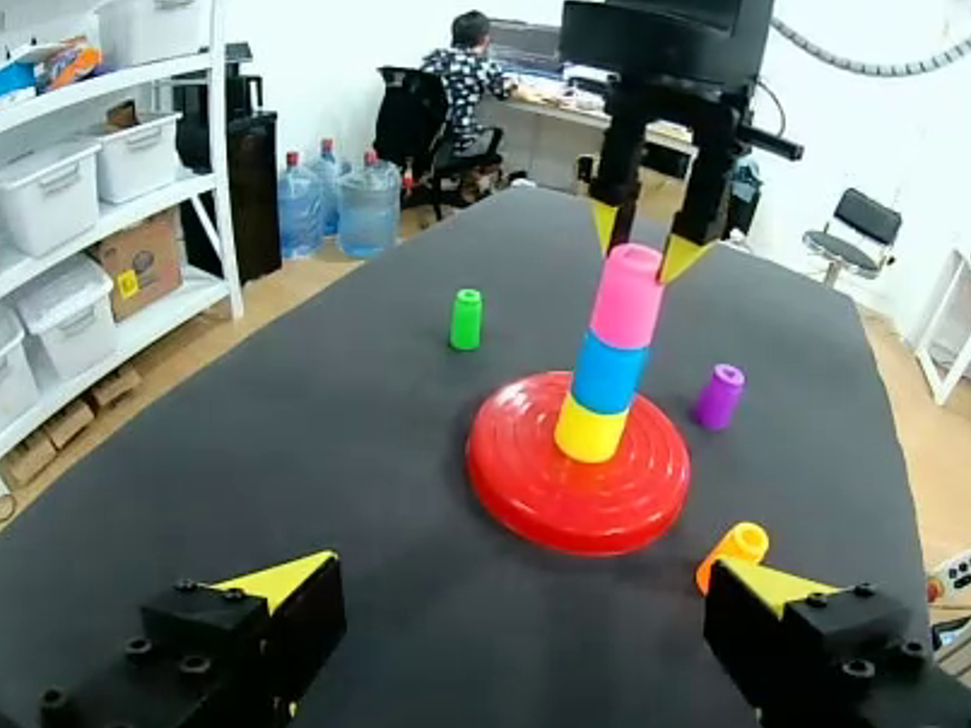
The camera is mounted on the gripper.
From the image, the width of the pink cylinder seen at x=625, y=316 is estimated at 4 centimetres.
